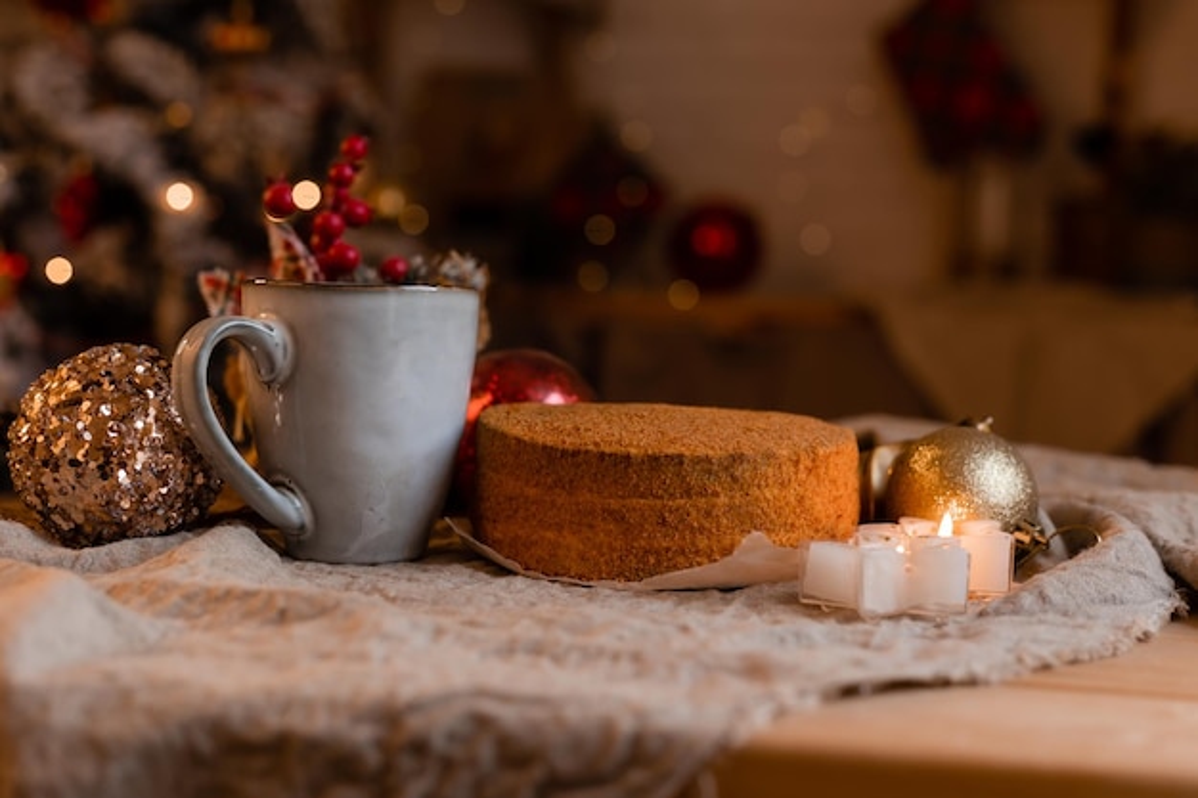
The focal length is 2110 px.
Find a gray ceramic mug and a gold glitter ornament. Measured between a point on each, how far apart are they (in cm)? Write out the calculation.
Gray ceramic mug: at (341, 412), depth ≈ 80.5 cm
Gold glitter ornament: at (108, 450), depth ≈ 80.5 cm
Gap in the image plane ≈ 9.0 cm
Depth gap = 80.5 − 80.5 = 0.0 cm
Straight-line distance = √(gap in the image plane² + depth gap²) = √(9.0² + 0.0²) = 9.0 cm
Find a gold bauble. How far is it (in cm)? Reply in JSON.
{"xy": [961, 479], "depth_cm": 85.1}
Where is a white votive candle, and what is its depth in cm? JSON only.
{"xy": [938, 576], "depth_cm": 76.7}
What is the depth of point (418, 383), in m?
0.81
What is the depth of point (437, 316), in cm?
81.4
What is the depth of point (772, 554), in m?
0.80
